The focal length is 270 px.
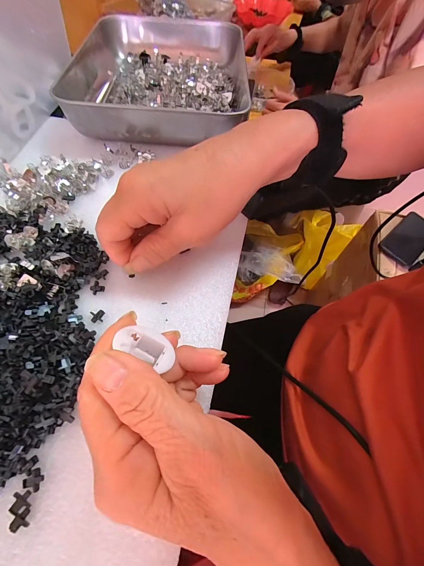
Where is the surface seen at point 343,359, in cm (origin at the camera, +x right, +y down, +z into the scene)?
(13.1, 7.6, 26.6)

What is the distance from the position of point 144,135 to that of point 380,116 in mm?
218

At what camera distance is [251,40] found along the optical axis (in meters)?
0.839

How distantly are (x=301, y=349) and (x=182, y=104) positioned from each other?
342mm

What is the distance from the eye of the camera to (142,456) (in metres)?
0.108

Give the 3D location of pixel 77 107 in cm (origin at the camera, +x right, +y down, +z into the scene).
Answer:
(-12.6, -16.5, 25.3)

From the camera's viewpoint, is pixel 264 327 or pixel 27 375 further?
pixel 264 327

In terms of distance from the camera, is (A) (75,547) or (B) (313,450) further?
(B) (313,450)

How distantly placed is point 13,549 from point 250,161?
0.247 m

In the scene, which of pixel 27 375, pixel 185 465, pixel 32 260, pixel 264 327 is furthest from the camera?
pixel 264 327

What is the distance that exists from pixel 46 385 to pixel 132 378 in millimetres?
89

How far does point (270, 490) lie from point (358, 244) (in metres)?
0.754

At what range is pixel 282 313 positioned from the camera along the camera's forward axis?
45.9 cm

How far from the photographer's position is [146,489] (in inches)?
4.02

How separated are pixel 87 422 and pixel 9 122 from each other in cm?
30.8

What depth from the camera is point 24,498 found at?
0.147 m

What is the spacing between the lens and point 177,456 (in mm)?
103

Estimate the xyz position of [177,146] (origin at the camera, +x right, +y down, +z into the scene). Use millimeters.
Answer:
(-38, -151, 297)

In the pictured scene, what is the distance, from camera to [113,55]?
1.255 feet

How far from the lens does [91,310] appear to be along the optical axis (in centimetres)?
20.2

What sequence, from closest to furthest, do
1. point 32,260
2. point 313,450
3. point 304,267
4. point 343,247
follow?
point 32,260, point 313,450, point 343,247, point 304,267

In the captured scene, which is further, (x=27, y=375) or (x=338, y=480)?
(x=338, y=480)

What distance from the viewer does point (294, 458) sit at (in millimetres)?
260
